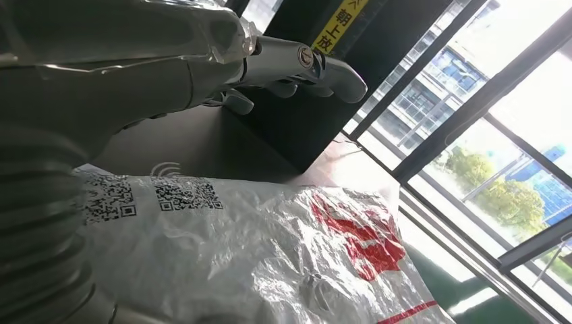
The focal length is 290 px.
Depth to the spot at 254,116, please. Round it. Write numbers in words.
Thirty-nine centimetres.
